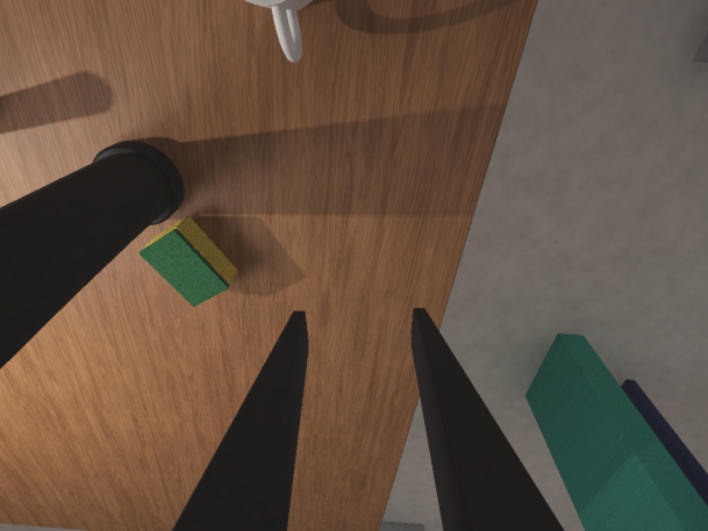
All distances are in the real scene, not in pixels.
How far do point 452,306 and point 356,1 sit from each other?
1.323m

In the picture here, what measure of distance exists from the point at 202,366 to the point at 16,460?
501 mm

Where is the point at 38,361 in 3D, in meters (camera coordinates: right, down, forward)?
(-0.482, 0.148, 0.563)

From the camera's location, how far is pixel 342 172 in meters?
0.395

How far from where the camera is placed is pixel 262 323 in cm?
51.1

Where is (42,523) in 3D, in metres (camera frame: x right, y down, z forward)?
(-0.715, 0.592, 0.849)

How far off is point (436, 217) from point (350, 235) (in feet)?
0.329

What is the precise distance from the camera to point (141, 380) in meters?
0.580

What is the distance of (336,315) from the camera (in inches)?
19.69

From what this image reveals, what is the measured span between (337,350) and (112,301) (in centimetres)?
31.3

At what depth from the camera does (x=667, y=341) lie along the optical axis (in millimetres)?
1585

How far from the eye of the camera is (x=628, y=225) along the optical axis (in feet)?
4.291

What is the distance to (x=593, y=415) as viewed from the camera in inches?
51.88

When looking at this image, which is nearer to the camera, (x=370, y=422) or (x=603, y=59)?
(x=370, y=422)

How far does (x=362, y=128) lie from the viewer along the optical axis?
370 millimetres

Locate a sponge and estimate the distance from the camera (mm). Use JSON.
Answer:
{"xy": [190, 262], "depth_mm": 413}

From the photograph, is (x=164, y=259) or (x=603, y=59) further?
(x=603, y=59)

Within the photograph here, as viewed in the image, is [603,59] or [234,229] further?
[603,59]
